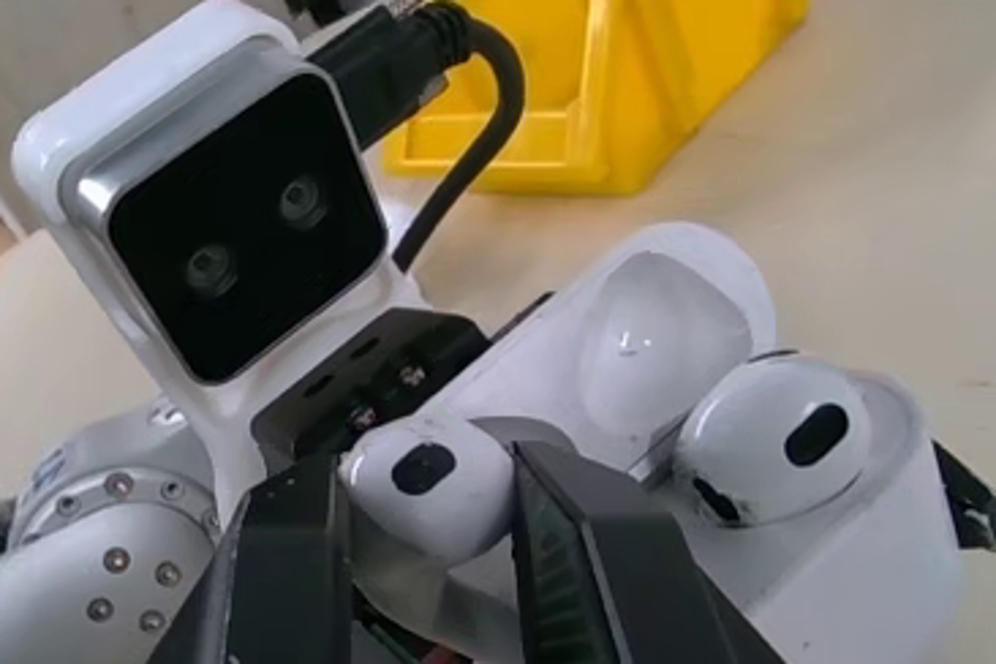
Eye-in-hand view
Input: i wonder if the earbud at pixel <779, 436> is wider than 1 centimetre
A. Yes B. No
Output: A. Yes
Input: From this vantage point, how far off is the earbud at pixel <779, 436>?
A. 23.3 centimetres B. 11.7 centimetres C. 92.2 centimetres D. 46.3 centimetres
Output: B. 11.7 centimetres
